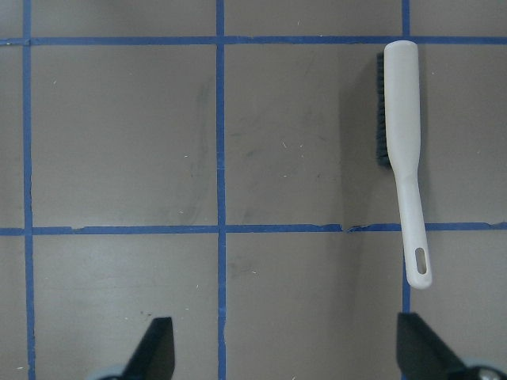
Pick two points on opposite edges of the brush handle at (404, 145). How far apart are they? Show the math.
True size ~ 26.8 cm
Edges: (398, 41), (413, 286)
Size in pixels = sqrt((413 - 398)**2 + (286 - 41)**2) = 245 px
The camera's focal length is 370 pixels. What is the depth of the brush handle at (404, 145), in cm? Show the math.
Depth = focal length * true size / size in pixels = 370 * 26.8 / 245 = 40.5 cm
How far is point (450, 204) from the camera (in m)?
0.471
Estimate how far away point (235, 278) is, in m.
0.470
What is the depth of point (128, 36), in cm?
45.8
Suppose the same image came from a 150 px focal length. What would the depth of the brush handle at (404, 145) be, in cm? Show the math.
Depth = focal length * true size / size in pixels = 150 * 26.8 / 245 = 16.4 cm
